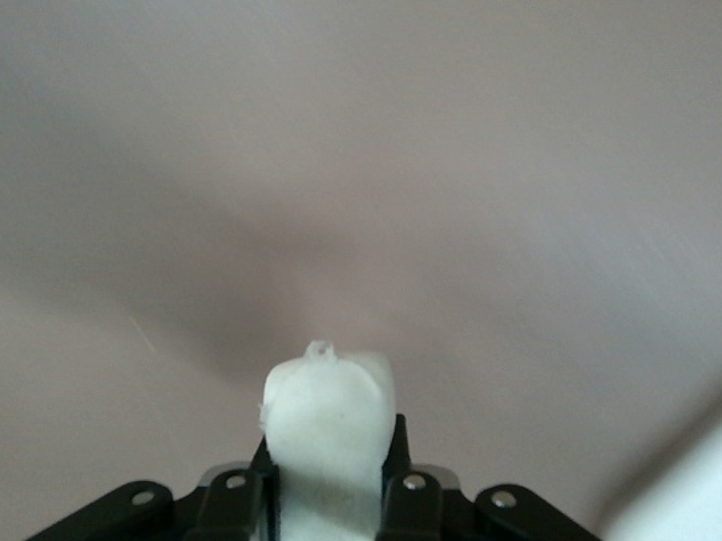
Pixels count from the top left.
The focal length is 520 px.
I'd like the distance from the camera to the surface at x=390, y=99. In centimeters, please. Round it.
Its depth is about 19 cm.
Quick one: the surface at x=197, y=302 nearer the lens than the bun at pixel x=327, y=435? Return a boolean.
false
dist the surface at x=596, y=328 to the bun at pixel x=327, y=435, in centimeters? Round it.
It's about 14 cm.
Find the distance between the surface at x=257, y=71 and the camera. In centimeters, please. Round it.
The depth is 18 cm.
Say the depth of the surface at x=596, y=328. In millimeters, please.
Approximately 213 mm.
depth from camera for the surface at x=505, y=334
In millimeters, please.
It's roughly 213 mm from the lens.
